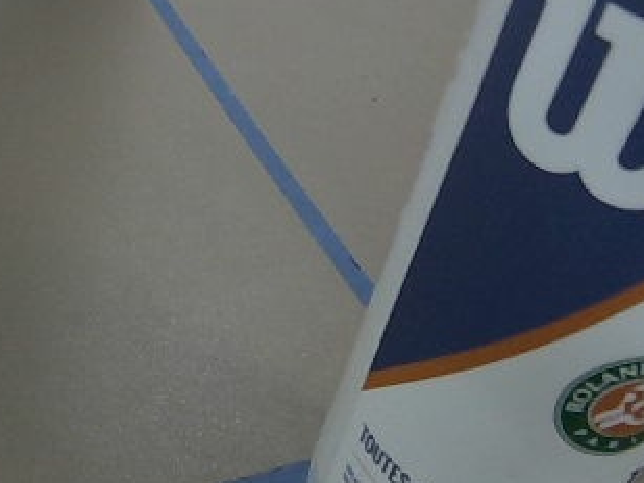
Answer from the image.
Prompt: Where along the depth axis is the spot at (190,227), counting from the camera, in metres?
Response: 0.379 metres

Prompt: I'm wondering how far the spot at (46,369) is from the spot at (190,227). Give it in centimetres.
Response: 9.1 centimetres

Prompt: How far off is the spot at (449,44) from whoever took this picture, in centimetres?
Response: 53.4 centimetres

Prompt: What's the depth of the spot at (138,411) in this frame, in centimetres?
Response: 30.8 centimetres

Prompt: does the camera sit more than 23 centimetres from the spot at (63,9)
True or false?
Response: True

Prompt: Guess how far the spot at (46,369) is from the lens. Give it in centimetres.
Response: 31.2 centimetres

